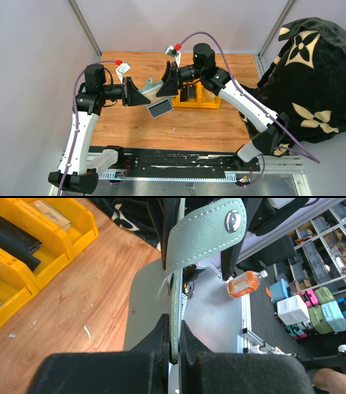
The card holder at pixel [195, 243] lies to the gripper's right.
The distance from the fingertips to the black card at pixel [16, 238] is 449 millimeters.
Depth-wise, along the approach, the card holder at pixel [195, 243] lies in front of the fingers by 10 millimeters.
